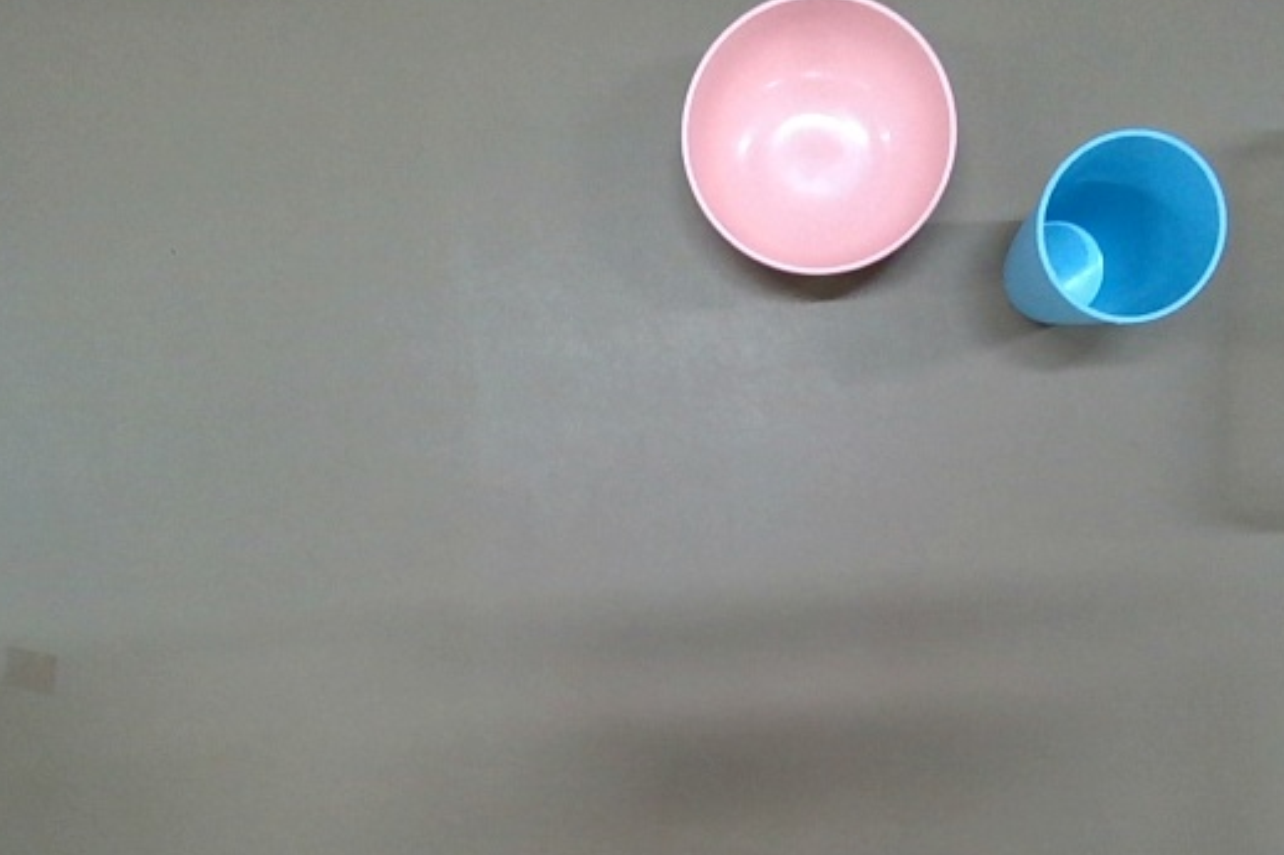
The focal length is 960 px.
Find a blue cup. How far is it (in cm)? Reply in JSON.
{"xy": [1124, 236], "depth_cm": 49.9}
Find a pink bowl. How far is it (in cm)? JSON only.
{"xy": [819, 105], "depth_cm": 51.0}
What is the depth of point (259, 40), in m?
0.528
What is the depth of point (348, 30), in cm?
52.7
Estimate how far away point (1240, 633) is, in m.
0.549
